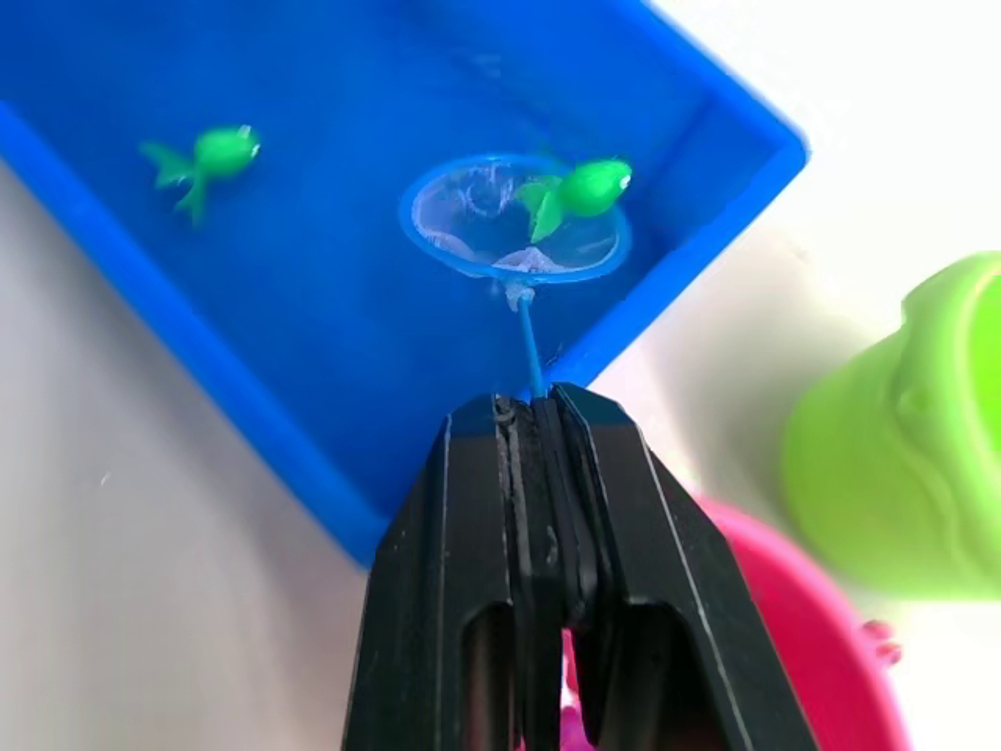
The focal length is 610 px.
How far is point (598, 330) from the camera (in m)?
0.15
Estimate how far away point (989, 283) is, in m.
0.16
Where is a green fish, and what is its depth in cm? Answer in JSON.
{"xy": [588, 191], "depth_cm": 19.0}
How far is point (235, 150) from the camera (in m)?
0.20
